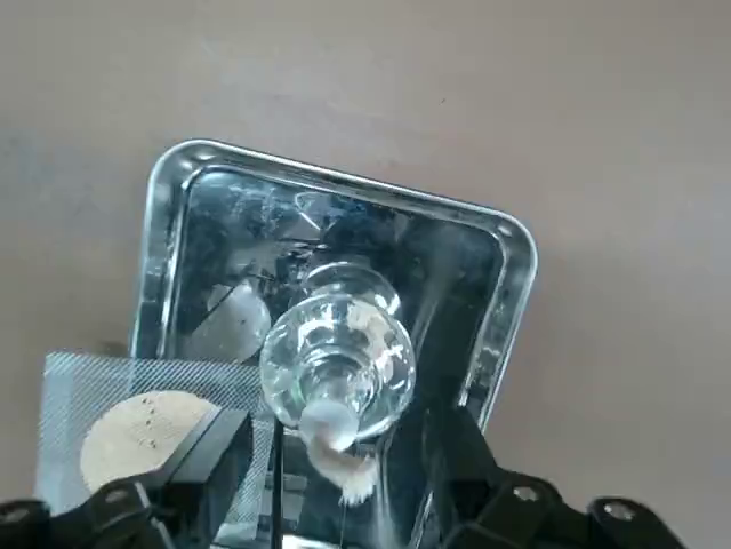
distance camera to the tray near (505, 299)	251 millimeters
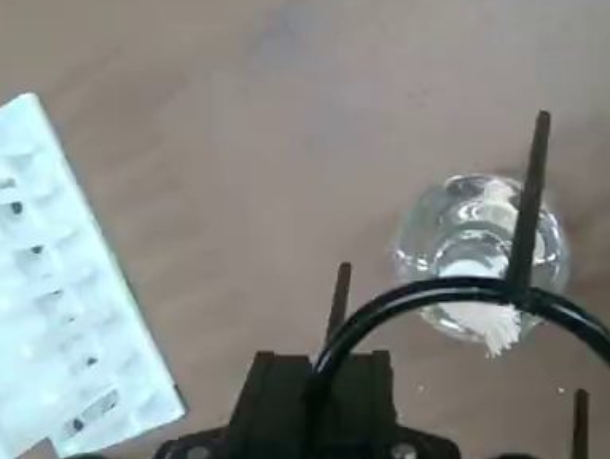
distance camera to the white rack near (39, 279)	404 millimeters
